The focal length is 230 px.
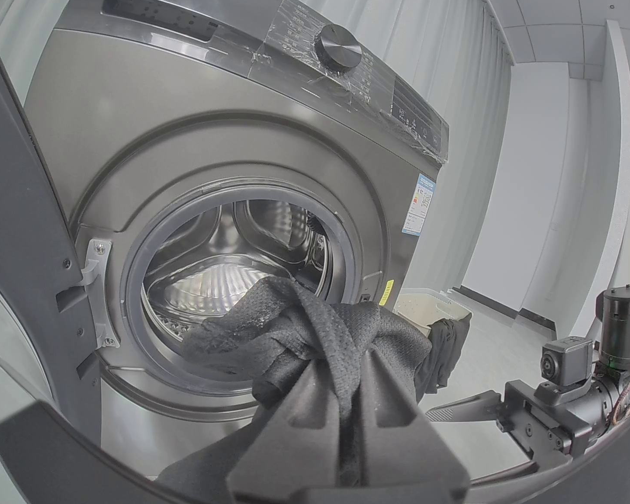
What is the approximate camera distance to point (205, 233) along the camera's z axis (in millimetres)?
497

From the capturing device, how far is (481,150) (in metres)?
1.518

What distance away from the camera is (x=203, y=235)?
0.496m

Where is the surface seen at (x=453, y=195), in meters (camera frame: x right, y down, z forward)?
(1.028, -0.409, 1.449)

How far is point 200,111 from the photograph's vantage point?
17.7cm

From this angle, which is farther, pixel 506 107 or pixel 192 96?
pixel 506 107

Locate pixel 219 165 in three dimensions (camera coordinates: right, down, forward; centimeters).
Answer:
(-10.1, -8.6, 21.5)

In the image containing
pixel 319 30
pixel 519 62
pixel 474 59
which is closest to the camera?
pixel 319 30

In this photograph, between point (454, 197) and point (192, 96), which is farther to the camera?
point (454, 197)

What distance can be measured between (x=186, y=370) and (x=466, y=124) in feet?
6.434

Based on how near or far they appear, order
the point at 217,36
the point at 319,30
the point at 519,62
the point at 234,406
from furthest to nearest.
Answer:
the point at 519,62
the point at 234,406
the point at 319,30
the point at 217,36

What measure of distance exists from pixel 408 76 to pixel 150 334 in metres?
1.349

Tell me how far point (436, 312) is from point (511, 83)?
2976 mm

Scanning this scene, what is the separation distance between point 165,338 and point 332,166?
0.349m

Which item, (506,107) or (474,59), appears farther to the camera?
(506,107)

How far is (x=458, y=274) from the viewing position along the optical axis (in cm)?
202.6

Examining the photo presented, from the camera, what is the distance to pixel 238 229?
53.1cm

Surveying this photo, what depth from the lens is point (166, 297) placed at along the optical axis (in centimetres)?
50.5

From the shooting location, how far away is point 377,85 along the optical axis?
0.246 m

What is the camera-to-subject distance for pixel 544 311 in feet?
5.355

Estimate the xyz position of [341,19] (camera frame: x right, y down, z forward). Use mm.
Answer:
(77, -934, 617)

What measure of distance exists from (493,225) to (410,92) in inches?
93.47
